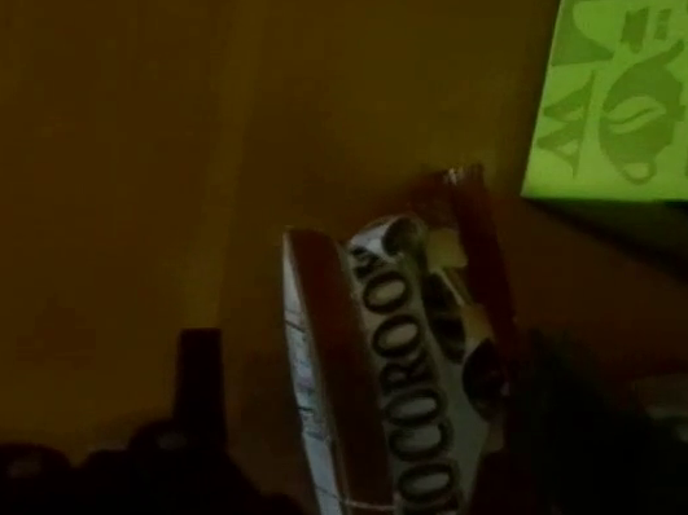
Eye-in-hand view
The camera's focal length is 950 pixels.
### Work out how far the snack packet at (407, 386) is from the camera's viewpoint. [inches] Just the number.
7.7

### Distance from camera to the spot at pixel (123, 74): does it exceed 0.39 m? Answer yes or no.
No

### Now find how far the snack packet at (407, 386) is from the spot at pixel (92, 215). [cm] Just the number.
7.2

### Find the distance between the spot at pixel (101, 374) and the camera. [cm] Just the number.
18.8

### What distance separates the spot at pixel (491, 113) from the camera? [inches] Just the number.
9.9

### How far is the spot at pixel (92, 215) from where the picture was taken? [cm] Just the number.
18.4

